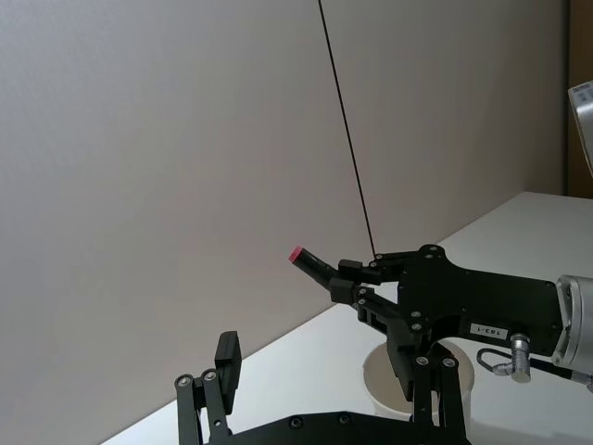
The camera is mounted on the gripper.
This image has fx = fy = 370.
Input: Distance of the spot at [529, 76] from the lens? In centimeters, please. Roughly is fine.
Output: about 72 cm
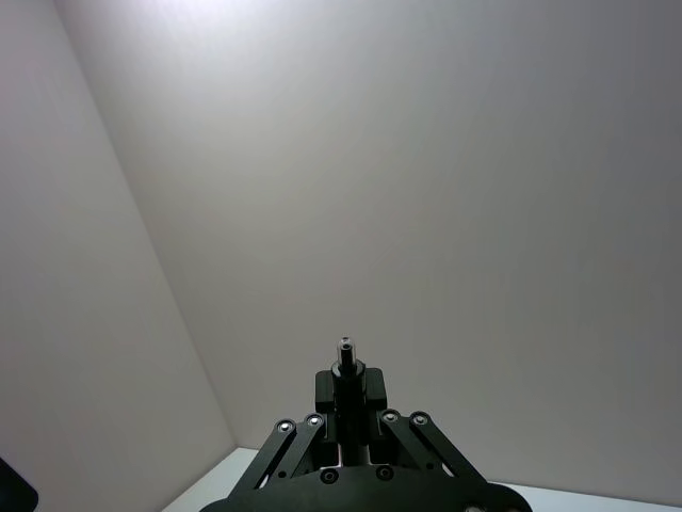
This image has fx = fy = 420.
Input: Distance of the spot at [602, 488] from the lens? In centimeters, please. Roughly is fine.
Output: about 52 cm
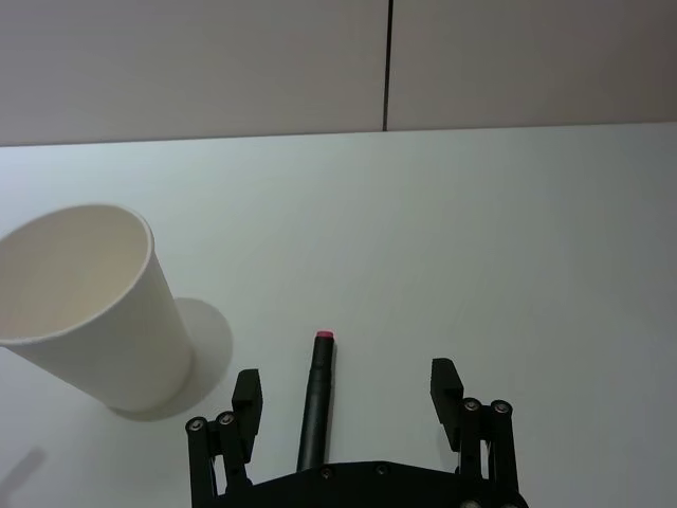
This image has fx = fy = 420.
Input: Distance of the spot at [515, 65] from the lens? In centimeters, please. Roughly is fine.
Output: about 41 cm
